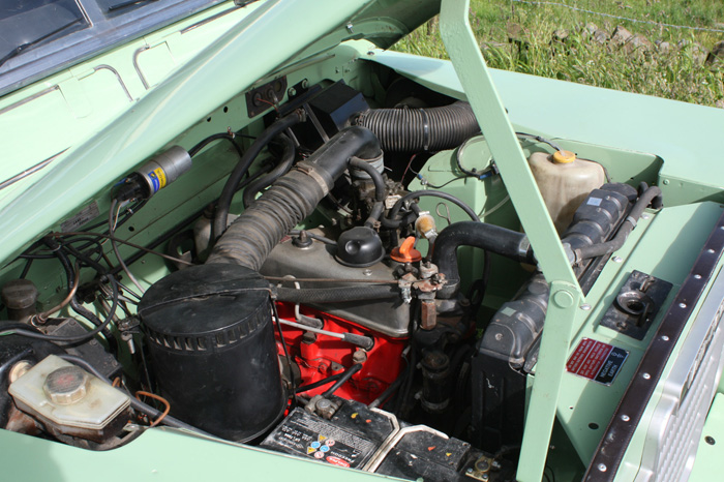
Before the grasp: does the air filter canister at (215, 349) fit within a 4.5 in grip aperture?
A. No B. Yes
A
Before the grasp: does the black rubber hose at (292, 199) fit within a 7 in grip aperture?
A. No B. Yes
B
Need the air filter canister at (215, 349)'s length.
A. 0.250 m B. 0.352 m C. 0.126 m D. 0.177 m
A
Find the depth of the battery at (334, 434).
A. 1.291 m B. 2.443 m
A
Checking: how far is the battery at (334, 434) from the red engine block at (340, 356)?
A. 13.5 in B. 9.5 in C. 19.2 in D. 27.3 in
A
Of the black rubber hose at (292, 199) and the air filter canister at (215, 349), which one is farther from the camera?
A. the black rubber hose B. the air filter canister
A
